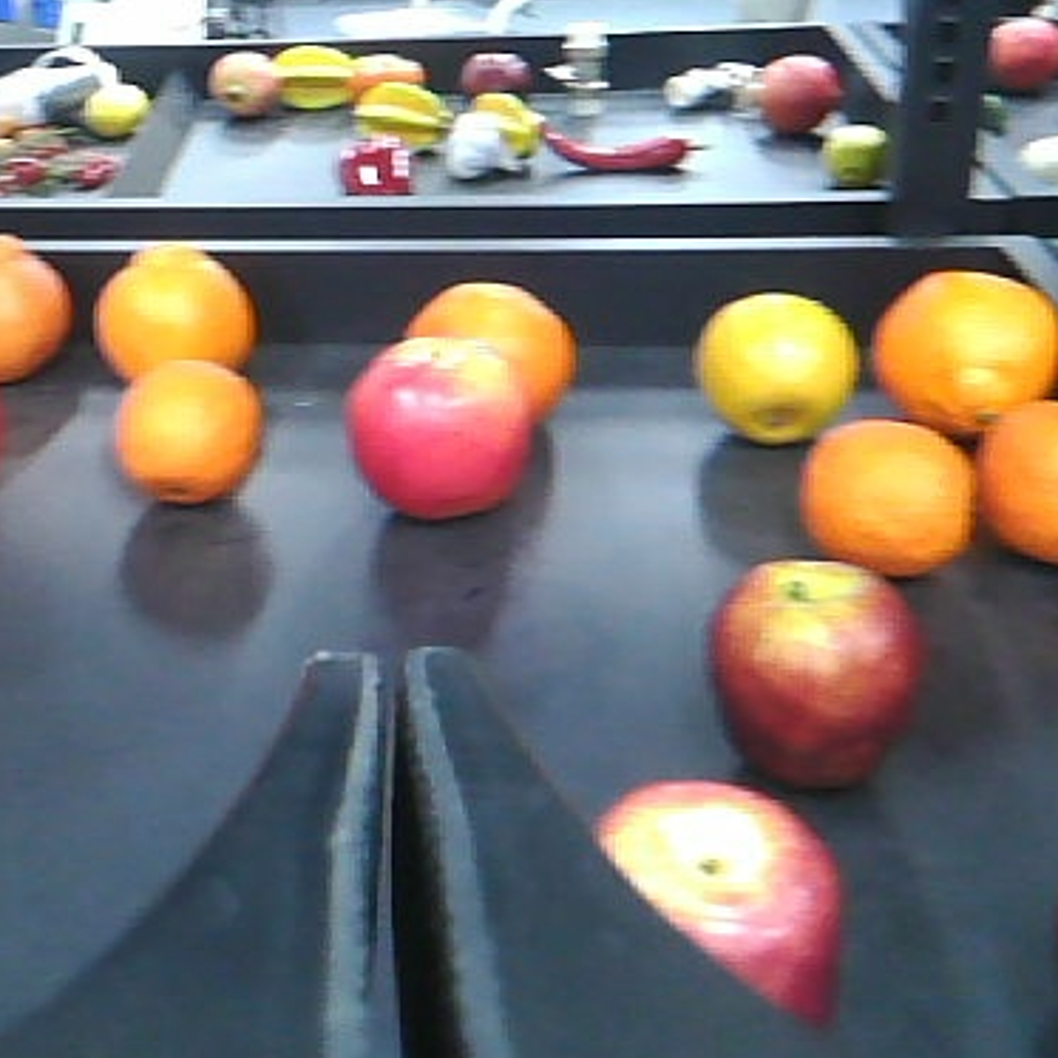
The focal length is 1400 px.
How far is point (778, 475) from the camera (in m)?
0.767
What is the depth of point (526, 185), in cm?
133.8
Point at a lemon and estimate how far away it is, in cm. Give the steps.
Pixel: (772, 353)
Endpoints: (721, 418), (830, 310)
Apparent span = sqrt((830 - 721)^2 + (418 - 310)^2) = 153 px
Real span ≈ 8.3 cm
Distance = focal length * real span / apparent span = 1400 * 8.3 / 153 = 75.9 cm
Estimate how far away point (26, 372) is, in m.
0.940
